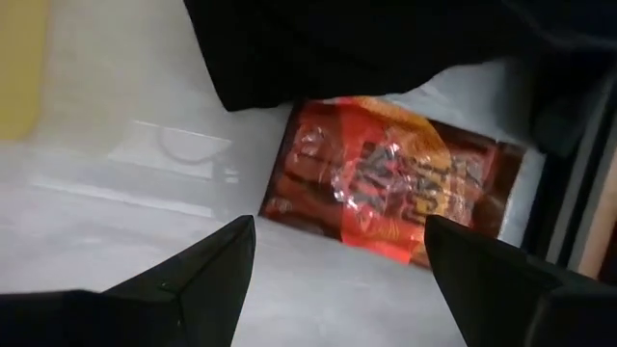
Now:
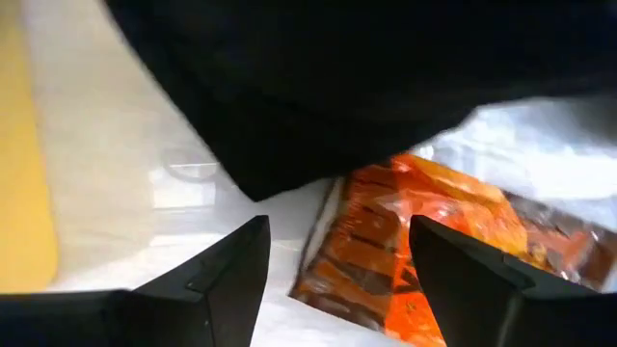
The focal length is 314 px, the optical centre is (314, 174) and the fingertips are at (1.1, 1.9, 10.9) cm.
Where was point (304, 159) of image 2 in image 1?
[283, 81]
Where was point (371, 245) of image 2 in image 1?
[322, 165]
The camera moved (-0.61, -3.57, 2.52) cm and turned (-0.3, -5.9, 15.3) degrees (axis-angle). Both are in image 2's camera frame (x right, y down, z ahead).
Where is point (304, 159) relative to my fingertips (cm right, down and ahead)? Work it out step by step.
Same point in image 1: (283, 81)
Lens distortion: small
Without the rotation = (283, 81) rotated by (0.3, 5.9, -15.3) degrees = (292, 87)
Parallax in y = 87 - 159 = -72 px
Pixels from centre = 87 - 174 = -87 px
Depth = (focal length * move down - pixels from centre * move ahead) / parallax = (314 * (-3.57) - (-87) * 2.52) / (-72) = (-1120.98 - (-219.24)) / (-72) = -901.74 / (-72) = 12.5 cm
Right of the camera = (x - centre x) * depth / focal length = (304 - 314) * 12.5 / 314 = -0.4 cm
Down from the camera = (y - centre y) * depth / focal length = (159 - 174) * 12.5 / 314 = -0.6 cm
From the fingertips = (right, down, depth) - fingertips = (-0.4, -0.6, 12.5) - (1.1, 1.9, 10.9) = (-1.5, -2.5, 1.6) cm
Would the fingertips close on that exact spot? no
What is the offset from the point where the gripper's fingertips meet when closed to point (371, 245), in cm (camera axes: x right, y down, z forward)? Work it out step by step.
Same point in image 1: (322, 165)
Lens distortion: small
Without the rotation = (322, 165) rotated by (0.3, 5.9, -15.3) degrees = (351, 157)
Parallax in y = 157 - 245 = -88 px
Pixels from centre = 157 - 174 = -17 px
Depth = (focal length * move down - pixels from centre * move ahead) / parallax = (314 * (-3.57) - (-17) * 2.52) / (-88) = (-1120.98 - (-42.84)) / (-88) = -1078.14 / (-88) = 12.3 cm
Right of the camera = (x - centre x) * depth / focal length = (371 - 314) * 12.3 / 314 = 2.2 cm
Down from the camera = (y - centre y) * depth / focal length = (245 - 174) * 12.3 / 314 = 2.8 cm
From the fingertips = (right, down, depth) - fingertips = (2.2, 2.8, 12.3) - (1.1, 1.9, 10.9) = (1.1, 0.9, 1.4) cm
Would the fingertips close on that exact spot? maybe
